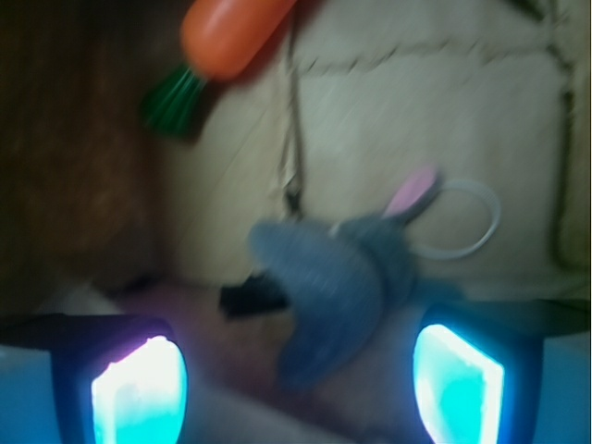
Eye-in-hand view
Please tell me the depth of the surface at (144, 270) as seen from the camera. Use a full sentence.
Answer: The distance between the lens and the surface at (144, 270) is 17.8 cm.
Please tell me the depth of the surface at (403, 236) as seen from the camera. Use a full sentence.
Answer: The distance between the lens and the surface at (403, 236) is 13.8 cm.
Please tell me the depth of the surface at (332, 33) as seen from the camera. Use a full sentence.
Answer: The distance between the lens and the surface at (332, 33) is 13.2 cm.
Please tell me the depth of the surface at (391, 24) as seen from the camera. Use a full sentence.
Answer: The distance between the lens and the surface at (391, 24) is 12.5 cm.
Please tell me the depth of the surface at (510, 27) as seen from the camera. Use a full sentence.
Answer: The distance between the lens and the surface at (510, 27) is 11.0 cm.
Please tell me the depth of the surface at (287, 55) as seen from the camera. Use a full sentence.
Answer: The distance between the lens and the surface at (287, 55) is 13.9 cm.
